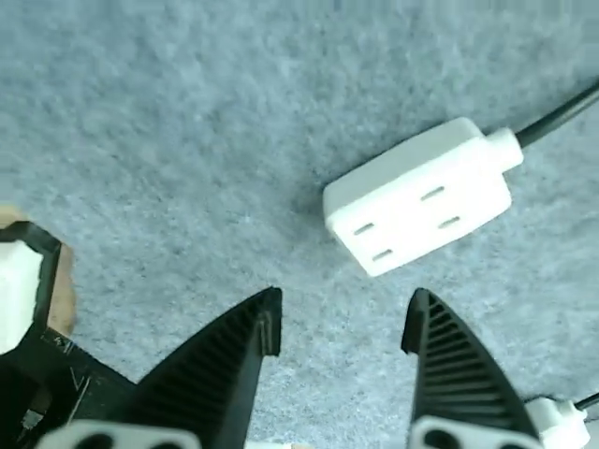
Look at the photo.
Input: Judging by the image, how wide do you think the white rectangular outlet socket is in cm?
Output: Around 3.5 centimeters.
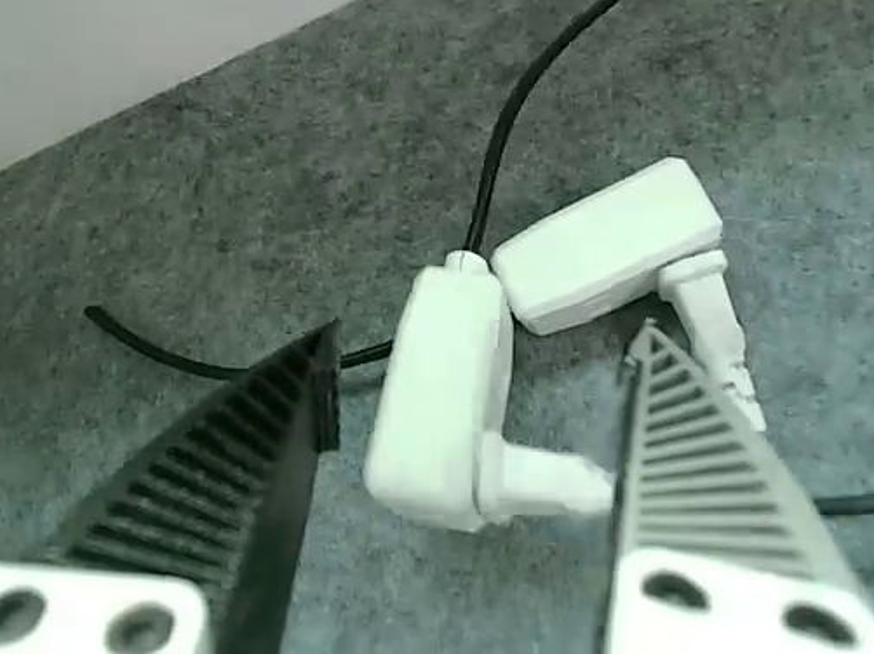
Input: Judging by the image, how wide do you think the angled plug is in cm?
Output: Around 2.7 centimeters.
